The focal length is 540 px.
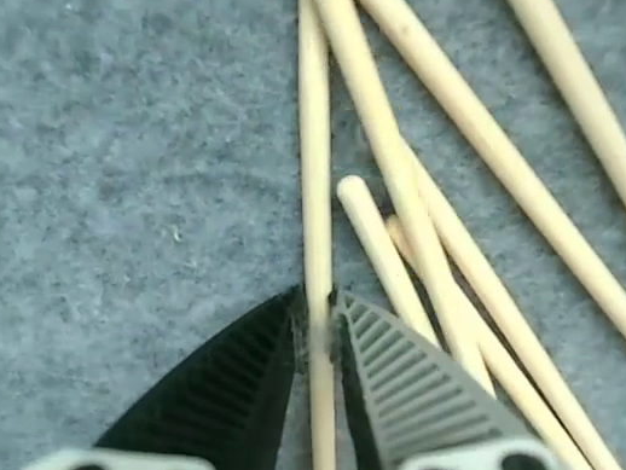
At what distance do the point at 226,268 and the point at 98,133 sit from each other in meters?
0.036

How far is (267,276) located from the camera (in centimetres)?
11.5

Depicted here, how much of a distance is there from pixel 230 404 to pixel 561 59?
0.081 meters

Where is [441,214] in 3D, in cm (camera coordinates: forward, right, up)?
(10.5, 2.5, 0.4)

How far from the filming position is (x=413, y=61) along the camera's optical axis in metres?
0.092

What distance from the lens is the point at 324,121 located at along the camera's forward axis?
98 mm

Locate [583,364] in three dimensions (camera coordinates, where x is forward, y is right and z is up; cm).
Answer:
(12.2, 6.1, -2.9)

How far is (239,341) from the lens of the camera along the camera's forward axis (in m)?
0.106

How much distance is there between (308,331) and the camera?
0.386ft

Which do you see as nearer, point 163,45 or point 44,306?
point 163,45

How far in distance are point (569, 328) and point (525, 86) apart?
2.18 inches

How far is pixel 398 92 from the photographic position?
9.6 cm

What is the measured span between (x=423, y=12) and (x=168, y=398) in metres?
0.077

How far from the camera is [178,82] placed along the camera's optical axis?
98mm

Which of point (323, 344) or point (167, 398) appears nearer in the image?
point (167, 398)

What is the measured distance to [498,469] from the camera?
0.076 metres

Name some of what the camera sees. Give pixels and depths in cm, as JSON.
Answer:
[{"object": "grey tabletop", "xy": [100, 168], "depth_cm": 10.7}, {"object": "single chopstick", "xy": [316, 144], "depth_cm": 10.0}, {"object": "loose chopsticks", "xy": [484, 132], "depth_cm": 9.6}]
